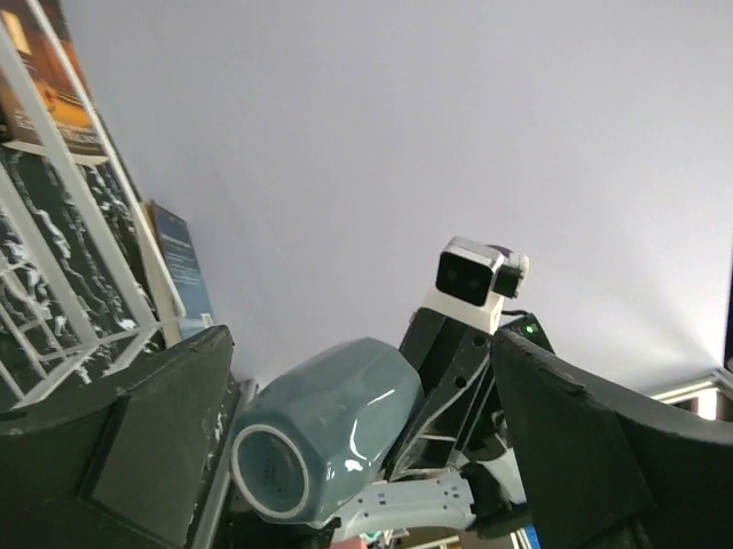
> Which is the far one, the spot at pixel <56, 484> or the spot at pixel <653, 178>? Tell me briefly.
The spot at pixel <653, 178> lies farther out.
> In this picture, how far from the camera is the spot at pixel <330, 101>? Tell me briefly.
690 mm or so.
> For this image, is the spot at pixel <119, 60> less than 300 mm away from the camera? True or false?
False.
